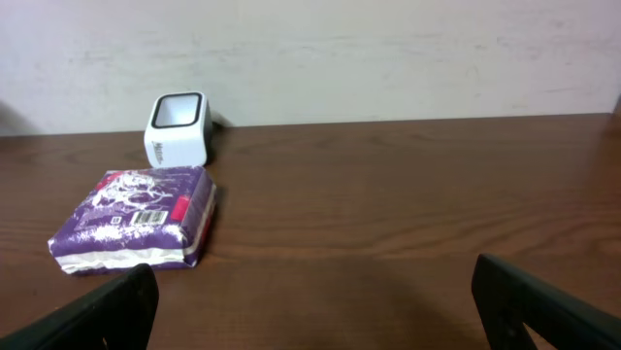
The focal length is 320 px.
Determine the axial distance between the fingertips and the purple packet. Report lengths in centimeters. 17.7
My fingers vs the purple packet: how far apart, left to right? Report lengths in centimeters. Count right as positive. -16.0
